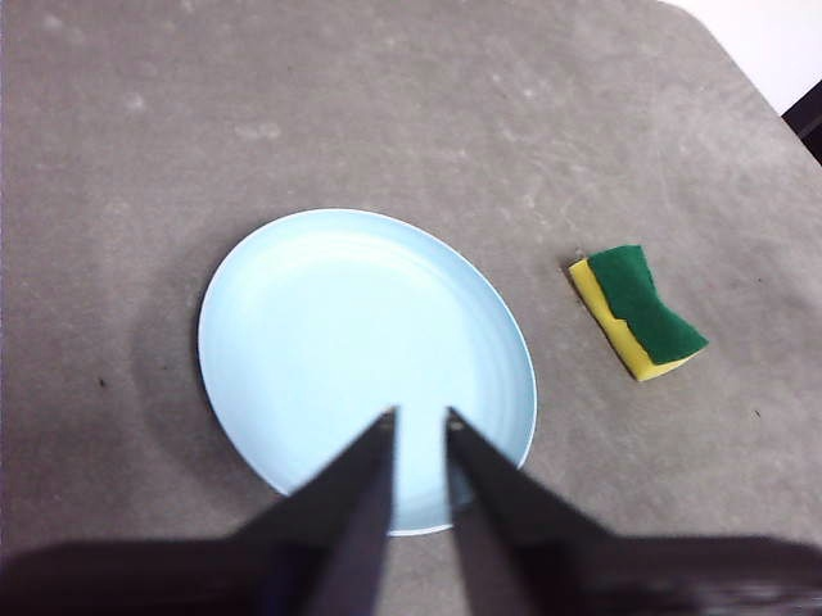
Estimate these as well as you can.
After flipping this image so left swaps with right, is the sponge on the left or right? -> Left
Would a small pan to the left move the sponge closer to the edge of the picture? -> Yes
